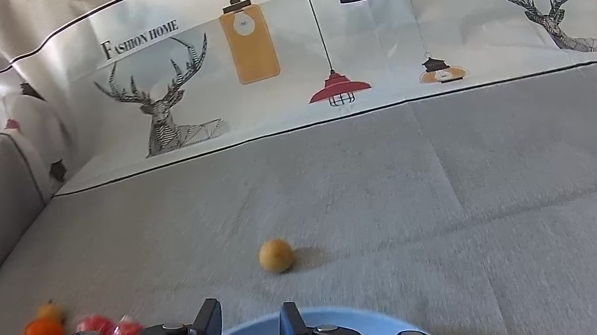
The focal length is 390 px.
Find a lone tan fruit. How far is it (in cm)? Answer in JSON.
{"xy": [277, 256], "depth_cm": 28.1}
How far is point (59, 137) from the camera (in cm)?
56.4
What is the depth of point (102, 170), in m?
0.54
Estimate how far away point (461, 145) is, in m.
0.31
